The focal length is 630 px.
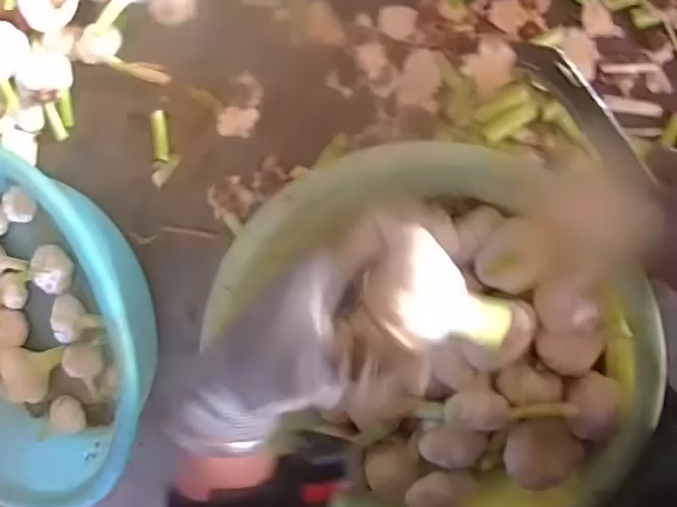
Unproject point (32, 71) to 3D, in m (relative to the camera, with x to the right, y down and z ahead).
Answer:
(-0.320, -0.185, 0.577)

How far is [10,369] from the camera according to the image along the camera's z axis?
67.9 centimetres

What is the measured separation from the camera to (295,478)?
1.142ft

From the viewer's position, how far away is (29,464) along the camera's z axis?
63.5cm

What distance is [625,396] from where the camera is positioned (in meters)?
0.440

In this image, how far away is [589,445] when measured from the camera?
18.31 inches

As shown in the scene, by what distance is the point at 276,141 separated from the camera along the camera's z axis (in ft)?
1.892

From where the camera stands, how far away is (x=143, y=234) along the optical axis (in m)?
0.635

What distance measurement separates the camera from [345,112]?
0.553 m

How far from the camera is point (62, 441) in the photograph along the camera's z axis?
673 mm

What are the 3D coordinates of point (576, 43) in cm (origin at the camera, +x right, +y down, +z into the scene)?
(20.5, -17.3, 48.2)
